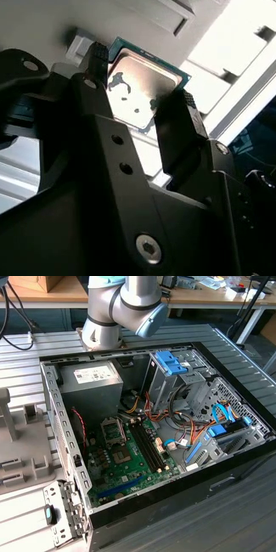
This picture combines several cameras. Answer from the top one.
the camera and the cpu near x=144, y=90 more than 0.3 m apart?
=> no
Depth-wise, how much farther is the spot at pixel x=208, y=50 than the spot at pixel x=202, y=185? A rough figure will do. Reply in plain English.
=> It's 0.13 m farther away.
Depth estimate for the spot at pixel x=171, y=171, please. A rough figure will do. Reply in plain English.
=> It's roughly 0.14 m from the lens.
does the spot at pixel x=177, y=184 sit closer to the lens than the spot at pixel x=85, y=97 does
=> no
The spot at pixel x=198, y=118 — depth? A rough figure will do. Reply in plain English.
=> Estimated at 0.14 m.
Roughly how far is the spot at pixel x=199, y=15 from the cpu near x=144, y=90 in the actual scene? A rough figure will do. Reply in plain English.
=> Straight line: 0.09 m.
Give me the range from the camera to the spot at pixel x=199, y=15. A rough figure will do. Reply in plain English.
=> Looks like 0.21 m.
